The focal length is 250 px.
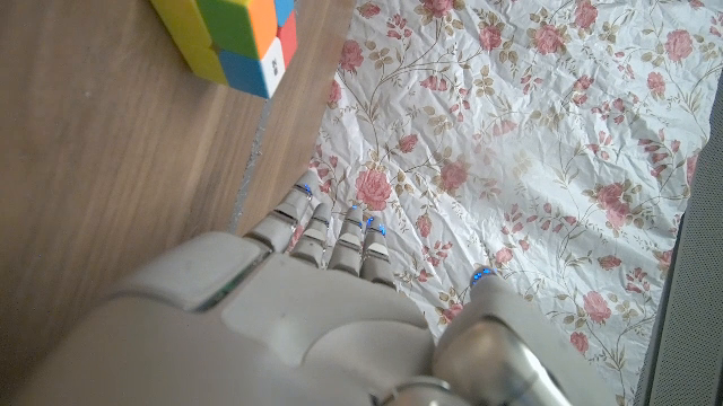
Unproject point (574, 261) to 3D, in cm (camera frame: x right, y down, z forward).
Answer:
(46.3, 10.1, 56.1)

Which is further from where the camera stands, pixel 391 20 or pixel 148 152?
pixel 391 20

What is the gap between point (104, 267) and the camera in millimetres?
132

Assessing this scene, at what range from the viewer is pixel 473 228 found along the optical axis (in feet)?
1.798

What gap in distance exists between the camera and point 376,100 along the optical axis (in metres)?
0.539

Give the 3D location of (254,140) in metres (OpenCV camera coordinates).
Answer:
(-0.113, -0.067, 0.257)

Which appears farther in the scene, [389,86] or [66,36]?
[389,86]

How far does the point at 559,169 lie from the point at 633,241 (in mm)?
222

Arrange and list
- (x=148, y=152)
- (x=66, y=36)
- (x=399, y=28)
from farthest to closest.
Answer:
(x=399, y=28)
(x=148, y=152)
(x=66, y=36)

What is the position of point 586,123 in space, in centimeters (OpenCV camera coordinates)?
(47.5, -17.6, 54.3)

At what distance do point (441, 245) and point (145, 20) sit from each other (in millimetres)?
516

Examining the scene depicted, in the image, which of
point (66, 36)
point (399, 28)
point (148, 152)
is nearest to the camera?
point (66, 36)

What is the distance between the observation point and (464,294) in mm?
536

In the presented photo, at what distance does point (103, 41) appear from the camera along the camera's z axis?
105 millimetres

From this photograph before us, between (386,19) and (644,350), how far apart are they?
874 mm

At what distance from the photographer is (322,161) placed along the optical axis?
0.530 m

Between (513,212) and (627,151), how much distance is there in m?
0.272

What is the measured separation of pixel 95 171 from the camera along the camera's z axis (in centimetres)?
11.5

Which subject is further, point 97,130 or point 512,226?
point 512,226

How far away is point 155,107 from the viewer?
0.136 m

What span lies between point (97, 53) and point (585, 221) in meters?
0.742

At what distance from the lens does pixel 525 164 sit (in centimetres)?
54.7

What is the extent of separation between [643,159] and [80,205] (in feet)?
2.800
